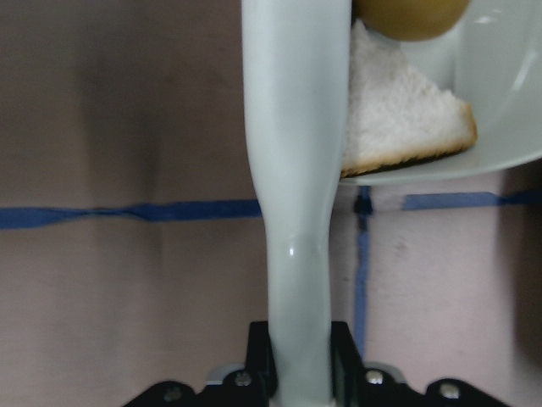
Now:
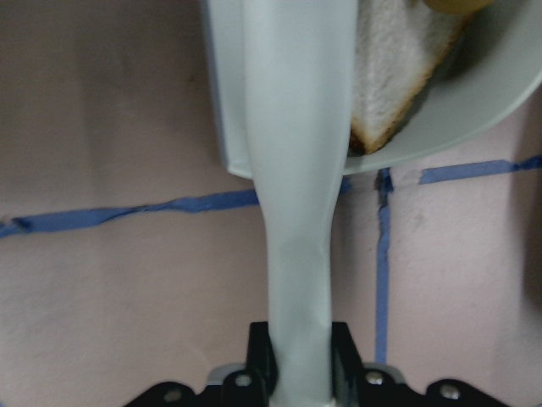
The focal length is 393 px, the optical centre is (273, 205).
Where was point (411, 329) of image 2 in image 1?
hidden
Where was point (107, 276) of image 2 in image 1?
out of view
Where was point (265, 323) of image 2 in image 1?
on the gripper
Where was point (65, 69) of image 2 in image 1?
out of view
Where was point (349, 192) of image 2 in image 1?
hidden
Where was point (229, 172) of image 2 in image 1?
moved
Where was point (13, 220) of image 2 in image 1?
out of view
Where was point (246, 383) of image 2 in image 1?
on the gripper
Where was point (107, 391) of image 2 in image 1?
out of view
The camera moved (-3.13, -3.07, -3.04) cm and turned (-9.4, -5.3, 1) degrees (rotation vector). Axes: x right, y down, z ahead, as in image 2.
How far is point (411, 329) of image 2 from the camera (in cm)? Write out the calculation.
In image 1: hidden, so can't triangulate
Estimated depth ~ 29.3 cm
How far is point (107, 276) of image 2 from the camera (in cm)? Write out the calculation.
In image 1: out of view, so can't triangulate
Estimated depth ~ 21.5 cm
